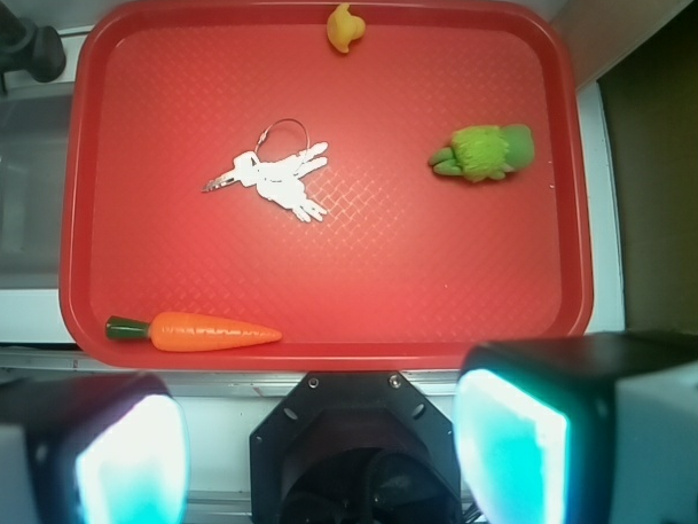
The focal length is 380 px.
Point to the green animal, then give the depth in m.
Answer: (484, 151), 0.284 meters
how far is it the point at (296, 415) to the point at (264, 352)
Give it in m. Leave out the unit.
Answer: 0.051
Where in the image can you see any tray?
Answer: (433, 305)
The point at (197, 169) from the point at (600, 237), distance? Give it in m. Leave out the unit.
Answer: 0.344
